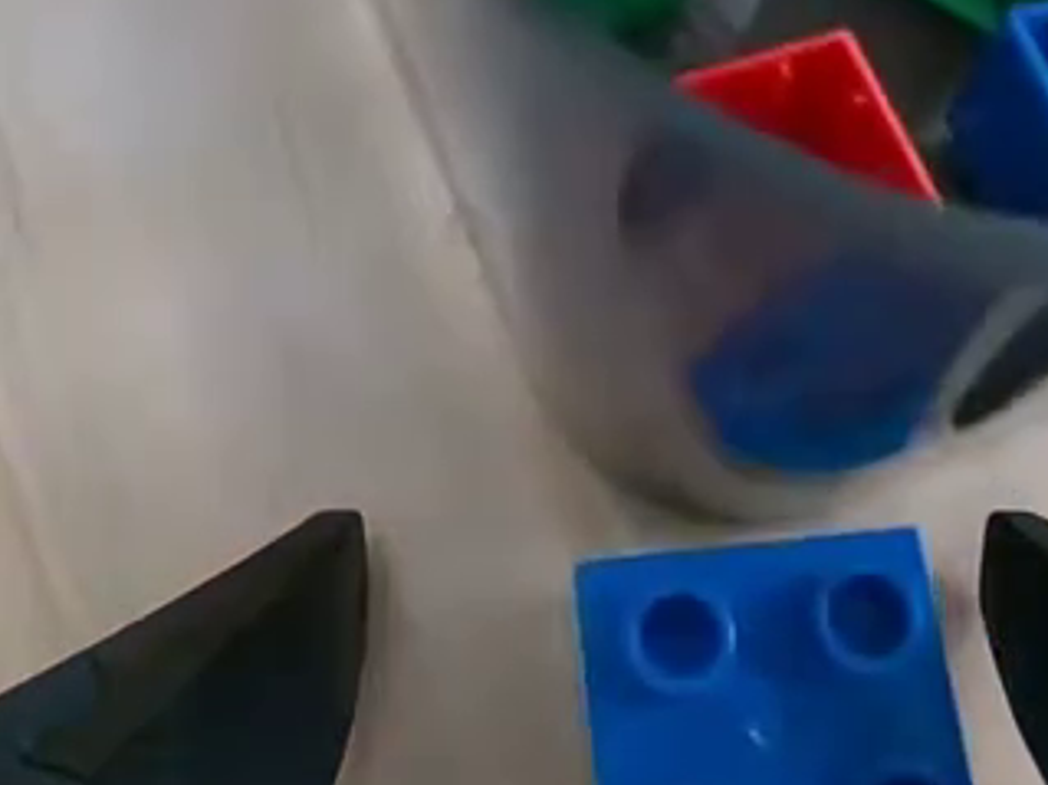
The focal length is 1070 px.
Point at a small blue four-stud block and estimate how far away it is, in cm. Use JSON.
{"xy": [780, 737], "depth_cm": 8.8}
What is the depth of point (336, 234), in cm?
12.6
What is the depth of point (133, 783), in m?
0.06
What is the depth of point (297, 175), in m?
0.13
